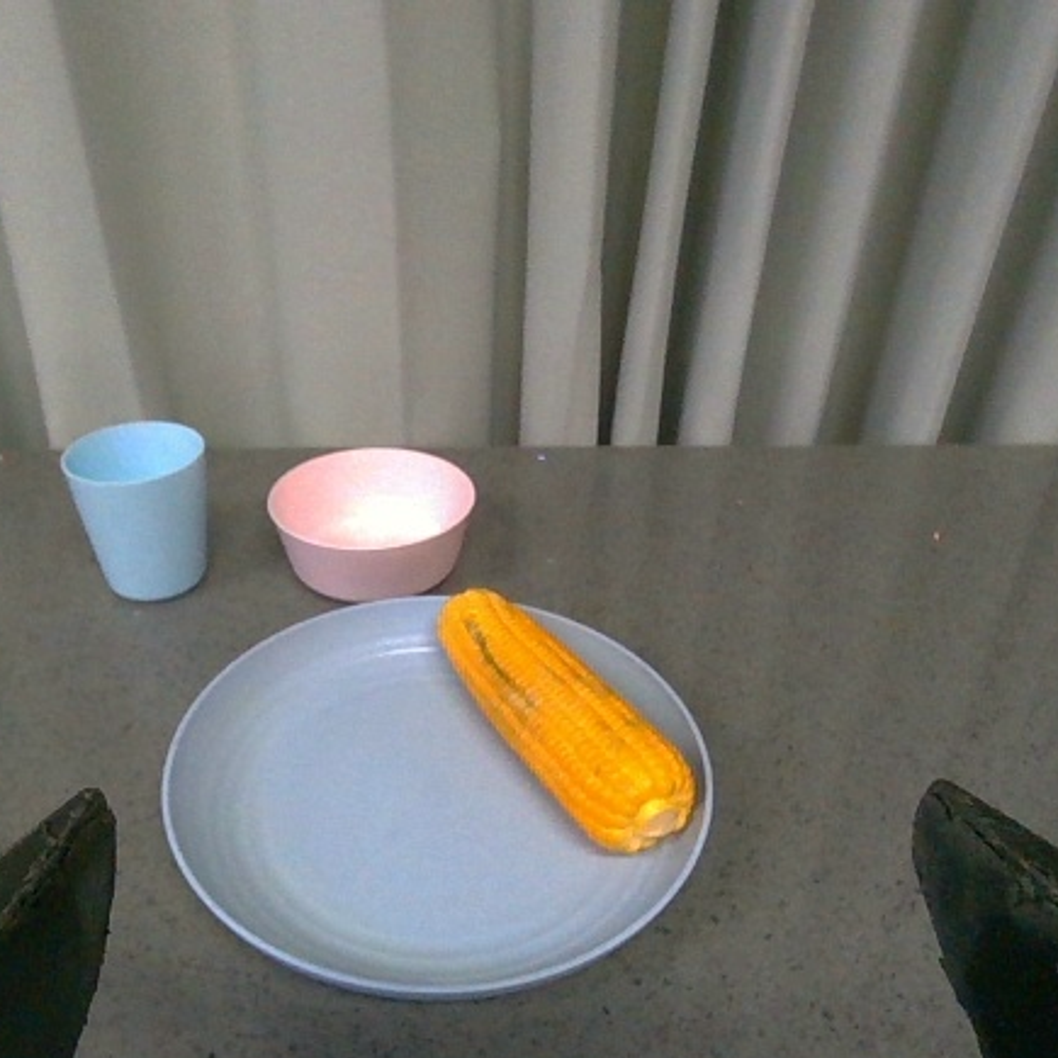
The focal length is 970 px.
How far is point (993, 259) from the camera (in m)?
0.64
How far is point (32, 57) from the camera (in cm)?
56.3
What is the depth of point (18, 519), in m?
0.64
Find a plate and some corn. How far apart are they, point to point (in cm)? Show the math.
Plate: pixel (358, 825), depth: about 40.3 cm
Corn: pixel (606, 764), depth: about 37.5 cm
Gap across the image: about 10.3 cm
Depth gap = 40.3 - 37.5 = 2.8 cm
Distance = sqrt(gap across the image^2 + depth gap^2) = sqrt(10.3^2 + 2.8^2) = 10.7 cm
